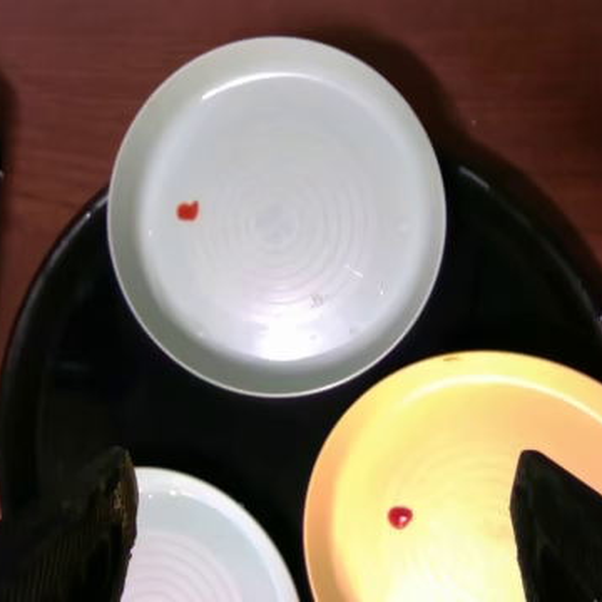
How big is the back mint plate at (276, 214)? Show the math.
True size: about 18.6 cm
Edges: (276, 37), (276, 397)
Size in the image = 397 - 37 = 360 px
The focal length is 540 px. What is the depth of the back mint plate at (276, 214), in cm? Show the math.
Distance from the camera = focal length * true size / size in the image = 540 * 18.6 / 360 = 27.9 cm
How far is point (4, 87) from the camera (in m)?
0.38
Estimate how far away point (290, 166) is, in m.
0.30
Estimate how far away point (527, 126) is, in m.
0.28
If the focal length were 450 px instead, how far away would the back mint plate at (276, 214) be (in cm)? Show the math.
Distance from the camera = focal length * true size / size in the image = 450 * 18.6 / 360 = 23.2 cm
